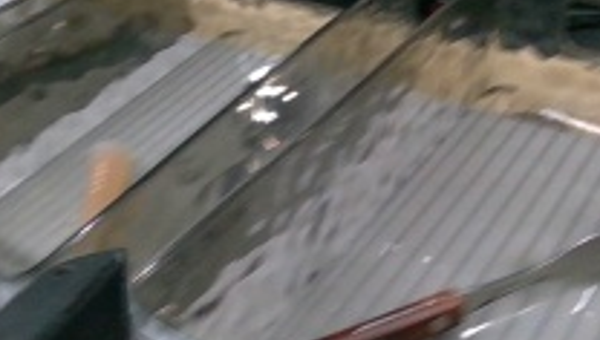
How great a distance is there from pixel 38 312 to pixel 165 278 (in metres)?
0.120

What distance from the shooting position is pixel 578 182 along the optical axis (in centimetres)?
29.6

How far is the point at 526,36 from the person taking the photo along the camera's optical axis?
336mm

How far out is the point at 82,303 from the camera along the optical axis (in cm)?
7.7

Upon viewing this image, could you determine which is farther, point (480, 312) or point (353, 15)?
point (353, 15)

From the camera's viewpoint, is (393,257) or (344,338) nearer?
(344,338)

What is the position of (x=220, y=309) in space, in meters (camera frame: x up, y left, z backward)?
(-0.050, 0.028, -0.221)

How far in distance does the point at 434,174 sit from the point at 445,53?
0.058 metres

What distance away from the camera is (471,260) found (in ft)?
0.880

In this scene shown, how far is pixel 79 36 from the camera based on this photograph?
36.3 centimetres

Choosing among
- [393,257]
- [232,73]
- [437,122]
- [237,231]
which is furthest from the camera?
[232,73]

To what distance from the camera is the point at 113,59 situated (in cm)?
38.5

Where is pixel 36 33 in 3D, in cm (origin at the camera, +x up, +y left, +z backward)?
(7.2, 14.1, -34.5)

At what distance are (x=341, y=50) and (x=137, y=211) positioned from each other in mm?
132

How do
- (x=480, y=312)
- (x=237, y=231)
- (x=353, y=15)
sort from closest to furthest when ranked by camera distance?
(x=237, y=231) → (x=480, y=312) → (x=353, y=15)

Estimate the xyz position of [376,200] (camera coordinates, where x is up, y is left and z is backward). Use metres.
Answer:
(-0.015, -0.036, -0.294)

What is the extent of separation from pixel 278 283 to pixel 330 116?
6.8 centimetres

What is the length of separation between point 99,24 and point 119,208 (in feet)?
0.631

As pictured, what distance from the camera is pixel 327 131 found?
9.45 inches

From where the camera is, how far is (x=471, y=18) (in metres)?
0.312

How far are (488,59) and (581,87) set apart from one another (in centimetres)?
5.0

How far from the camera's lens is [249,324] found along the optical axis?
239 millimetres

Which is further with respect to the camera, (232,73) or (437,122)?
(232,73)
